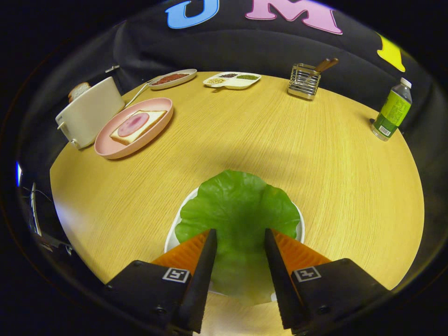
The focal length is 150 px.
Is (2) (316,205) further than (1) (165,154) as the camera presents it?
No

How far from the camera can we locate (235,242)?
13.2 cm

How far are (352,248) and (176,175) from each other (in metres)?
0.28

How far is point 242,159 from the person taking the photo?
22.8 cm

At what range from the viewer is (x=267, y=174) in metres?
0.20

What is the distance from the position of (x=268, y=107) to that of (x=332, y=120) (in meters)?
0.15

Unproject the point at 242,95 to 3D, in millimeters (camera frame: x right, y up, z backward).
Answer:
(42, 220, -359)

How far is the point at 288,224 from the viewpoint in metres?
0.14

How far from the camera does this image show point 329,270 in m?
0.05

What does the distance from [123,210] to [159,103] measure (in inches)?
11.66

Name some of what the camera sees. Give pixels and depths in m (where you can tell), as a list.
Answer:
- table (267, 135): 0.252 m
- shiny metal wire holder (303, 81)
- toaster (90, 112)
- glossy white tray (172, 238)
- leafy greens (238, 210): 0.149 m
- clear plastic bottle (392, 114)

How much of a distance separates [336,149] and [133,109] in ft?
1.59

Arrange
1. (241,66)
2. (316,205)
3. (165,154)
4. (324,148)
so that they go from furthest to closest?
(241,66), (165,154), (324,148), (316,205)

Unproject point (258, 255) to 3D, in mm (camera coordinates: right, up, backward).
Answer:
(30, -96, -121)

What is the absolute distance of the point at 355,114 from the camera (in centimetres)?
28.0

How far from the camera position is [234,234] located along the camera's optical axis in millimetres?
138

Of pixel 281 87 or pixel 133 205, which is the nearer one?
pixel 133 205

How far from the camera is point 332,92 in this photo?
363 millimetres
